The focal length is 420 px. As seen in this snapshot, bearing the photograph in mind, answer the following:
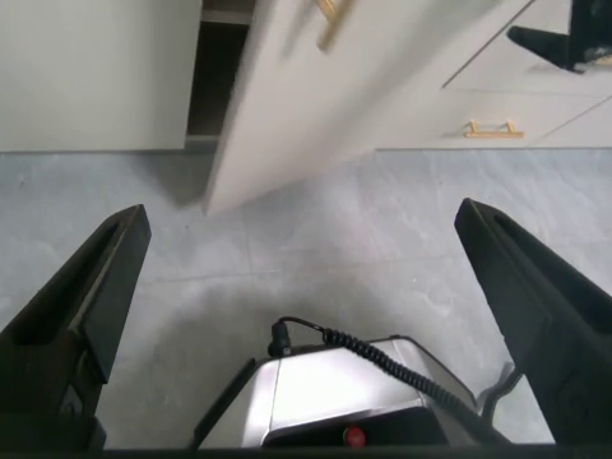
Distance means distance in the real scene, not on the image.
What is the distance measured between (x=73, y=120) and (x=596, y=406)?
1.997 feet

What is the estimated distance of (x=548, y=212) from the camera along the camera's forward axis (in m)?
1.09

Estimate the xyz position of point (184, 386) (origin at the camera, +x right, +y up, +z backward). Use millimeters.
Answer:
(-216, -278, -723)

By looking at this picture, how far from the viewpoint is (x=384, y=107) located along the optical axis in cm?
63.1

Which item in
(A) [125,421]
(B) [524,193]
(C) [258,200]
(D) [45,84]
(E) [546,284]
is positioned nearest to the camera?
(E) [546,284]

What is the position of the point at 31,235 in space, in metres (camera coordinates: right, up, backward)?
(-0.475, -0.010, -0.686)

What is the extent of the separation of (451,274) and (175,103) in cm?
69.8

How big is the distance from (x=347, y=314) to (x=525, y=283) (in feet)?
2.51

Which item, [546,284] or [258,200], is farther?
[258,200]

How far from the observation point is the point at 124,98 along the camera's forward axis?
515 millimetres

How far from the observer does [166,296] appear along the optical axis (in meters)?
0.74

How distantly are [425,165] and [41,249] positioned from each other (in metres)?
0.81

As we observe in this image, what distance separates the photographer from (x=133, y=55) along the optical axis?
44.2 cm

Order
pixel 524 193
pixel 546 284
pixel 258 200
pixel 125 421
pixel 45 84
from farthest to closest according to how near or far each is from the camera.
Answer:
pixel 524 193, pixel 258 200, pixel 125 421, pixel 45 84, pixel 546 284

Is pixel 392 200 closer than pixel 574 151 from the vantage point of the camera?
Yes

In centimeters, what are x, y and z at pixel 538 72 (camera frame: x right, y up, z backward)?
(33.9, 23.1, -64.0)

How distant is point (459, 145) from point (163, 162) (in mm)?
587

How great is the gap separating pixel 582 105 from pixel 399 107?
0.38 m

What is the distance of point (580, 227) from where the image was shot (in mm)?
1123

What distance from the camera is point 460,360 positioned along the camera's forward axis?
0.92 m

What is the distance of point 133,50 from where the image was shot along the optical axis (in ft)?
1.43

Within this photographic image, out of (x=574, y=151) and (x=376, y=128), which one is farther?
(x=574, y=151)

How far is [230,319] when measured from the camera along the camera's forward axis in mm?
774
